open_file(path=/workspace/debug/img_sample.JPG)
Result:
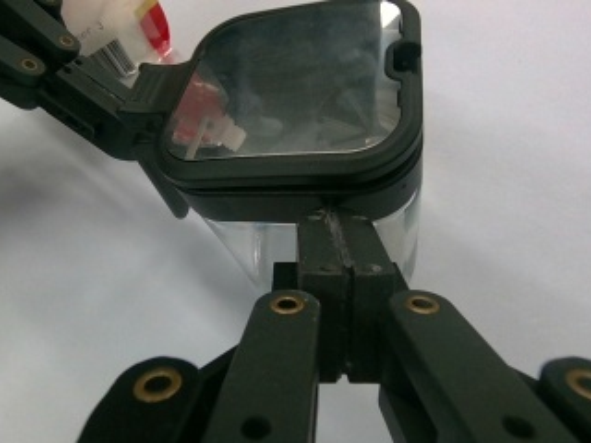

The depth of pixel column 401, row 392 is 6.9 centimeters.
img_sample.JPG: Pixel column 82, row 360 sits 18.0 centimeters from the camera.
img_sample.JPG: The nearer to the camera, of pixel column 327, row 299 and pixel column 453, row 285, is pixel column 327, row 299.
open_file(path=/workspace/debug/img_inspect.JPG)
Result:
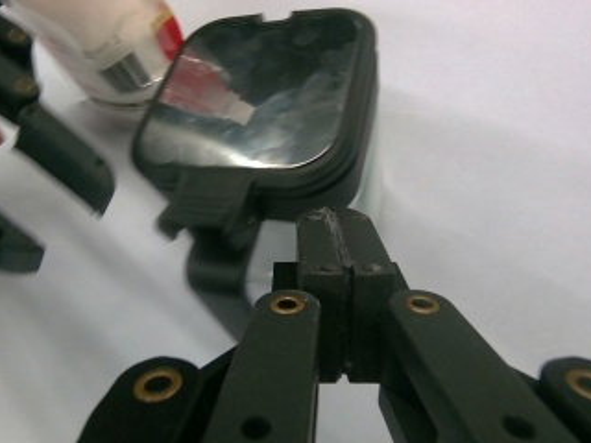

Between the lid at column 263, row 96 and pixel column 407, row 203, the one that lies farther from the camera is pixel column 407, row 203.
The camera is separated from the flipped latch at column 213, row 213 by 10.2 centimeters.
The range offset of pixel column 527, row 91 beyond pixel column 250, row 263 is 10.7 centimeters.
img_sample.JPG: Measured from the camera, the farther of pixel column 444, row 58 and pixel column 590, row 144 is pixel column 444, row 58.
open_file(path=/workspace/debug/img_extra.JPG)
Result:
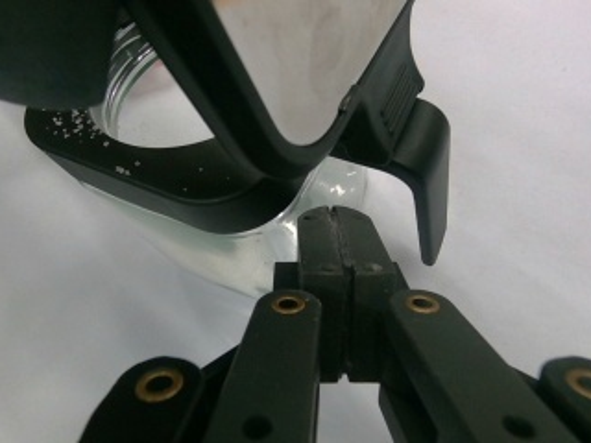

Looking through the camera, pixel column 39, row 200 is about 20.2 centimeters away.
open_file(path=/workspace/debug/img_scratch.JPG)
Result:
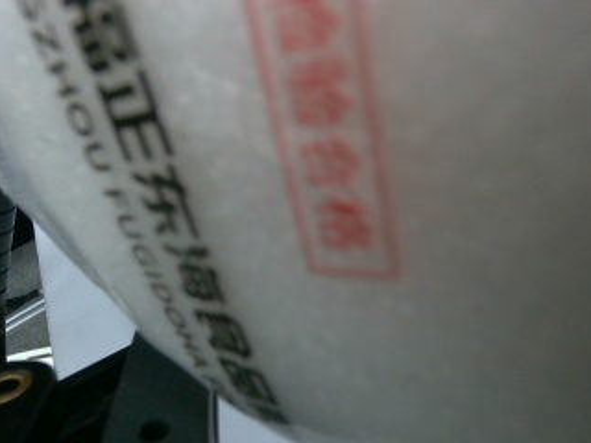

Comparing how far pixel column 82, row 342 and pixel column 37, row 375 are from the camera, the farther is pixel column 82, row 342.
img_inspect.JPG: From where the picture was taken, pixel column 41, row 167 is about 14.8 centimeters away.
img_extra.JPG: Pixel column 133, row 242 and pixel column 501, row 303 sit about 14.7 centimeters from each other.
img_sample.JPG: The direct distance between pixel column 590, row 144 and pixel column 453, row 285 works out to 9.1 centimeters.
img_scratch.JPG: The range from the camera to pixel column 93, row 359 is 19.2 centimeters.
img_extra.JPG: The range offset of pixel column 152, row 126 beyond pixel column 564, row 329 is 8.4 centimeters.
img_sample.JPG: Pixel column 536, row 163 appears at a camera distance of 17.7 centimeters.
